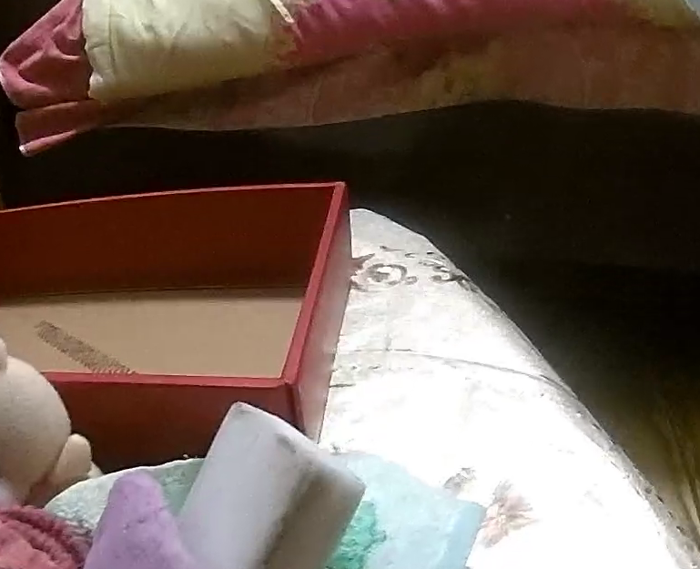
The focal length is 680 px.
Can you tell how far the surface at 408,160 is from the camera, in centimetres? The depth is 59.0 cm.
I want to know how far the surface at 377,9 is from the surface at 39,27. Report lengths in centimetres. About 32.3 cm.
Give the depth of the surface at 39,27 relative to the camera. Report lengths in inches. Close to 22.8 in.
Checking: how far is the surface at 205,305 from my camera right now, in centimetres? Around 42.3 cm.
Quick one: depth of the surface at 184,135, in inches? 22.8 in or so.
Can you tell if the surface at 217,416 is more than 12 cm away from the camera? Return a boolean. True
